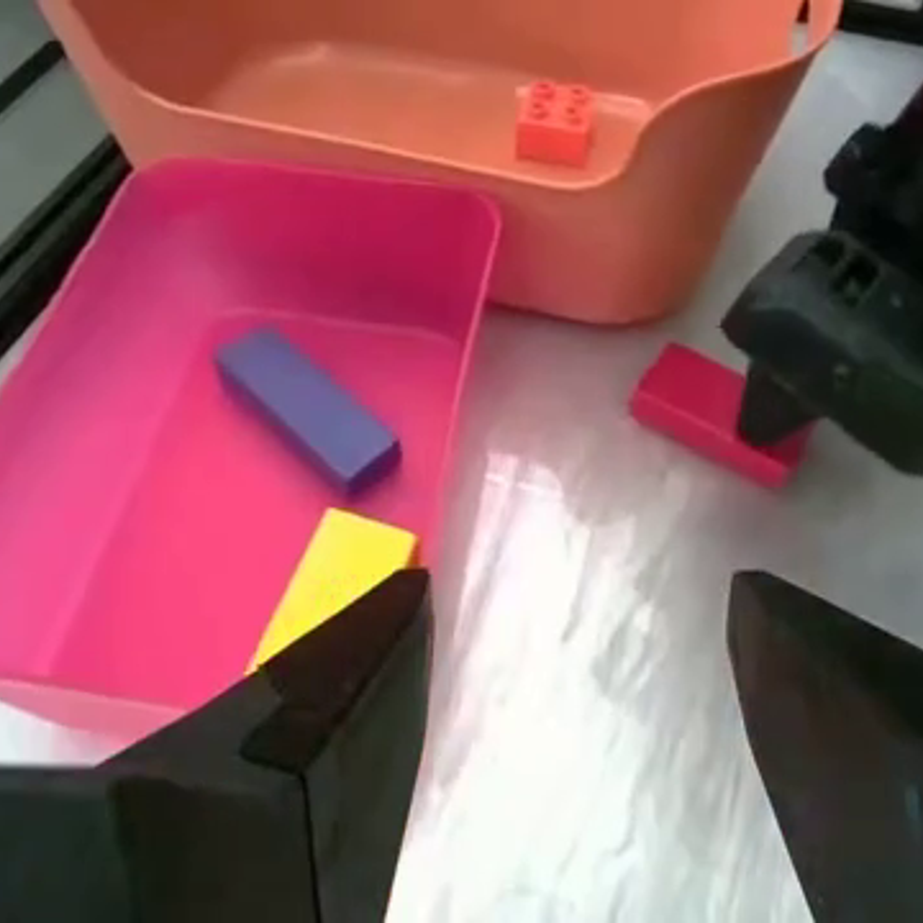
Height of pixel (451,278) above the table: 2.9 centimeters
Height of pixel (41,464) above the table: 4.2 centimeters
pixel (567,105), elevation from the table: 2.4 centimeters
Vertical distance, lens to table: 24.6 centimeters
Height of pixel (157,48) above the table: 4.6 centimeters
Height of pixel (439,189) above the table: 6.8 centimeters
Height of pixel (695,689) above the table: 0.0 centimeters
